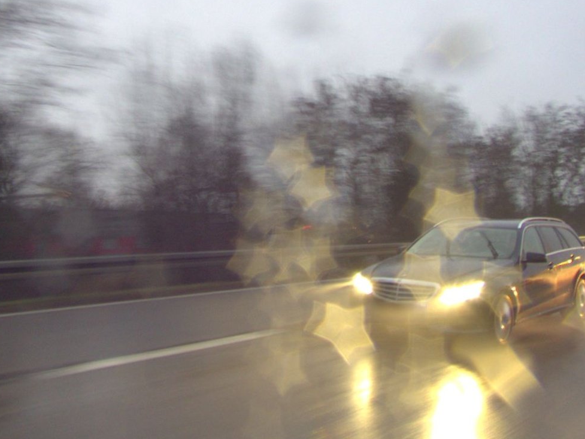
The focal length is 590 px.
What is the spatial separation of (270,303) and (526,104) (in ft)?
107

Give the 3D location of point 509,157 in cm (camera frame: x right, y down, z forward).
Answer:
(1146, -328, 3516)

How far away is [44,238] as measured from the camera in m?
12.5

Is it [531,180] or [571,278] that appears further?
[531,180]

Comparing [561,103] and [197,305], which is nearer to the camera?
[197,305]

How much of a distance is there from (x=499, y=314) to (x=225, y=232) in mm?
12806

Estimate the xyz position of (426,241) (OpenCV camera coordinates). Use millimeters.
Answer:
(1937, 307, 9458)

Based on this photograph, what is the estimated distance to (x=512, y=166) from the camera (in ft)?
118

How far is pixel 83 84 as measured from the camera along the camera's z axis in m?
16.0

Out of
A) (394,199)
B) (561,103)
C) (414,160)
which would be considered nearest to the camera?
(394,199)

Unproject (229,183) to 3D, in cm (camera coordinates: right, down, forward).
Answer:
(-208, -113, 1930)

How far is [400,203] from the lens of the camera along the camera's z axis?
24.7 metres

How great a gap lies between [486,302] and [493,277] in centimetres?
37

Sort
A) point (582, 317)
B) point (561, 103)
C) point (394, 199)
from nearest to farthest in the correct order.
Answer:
1. point (582, 317)
2. point (394, 199)
3. point (561, 103)

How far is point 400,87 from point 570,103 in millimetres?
20033

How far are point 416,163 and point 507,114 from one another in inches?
539

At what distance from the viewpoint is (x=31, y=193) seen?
42.8 ft

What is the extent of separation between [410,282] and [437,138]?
71.0 ft

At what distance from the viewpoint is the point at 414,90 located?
1024 inches

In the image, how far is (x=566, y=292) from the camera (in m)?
8.91

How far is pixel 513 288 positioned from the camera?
7487mm

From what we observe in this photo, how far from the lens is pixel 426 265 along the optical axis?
300 inches

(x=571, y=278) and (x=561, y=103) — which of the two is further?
(x=561, y=103)
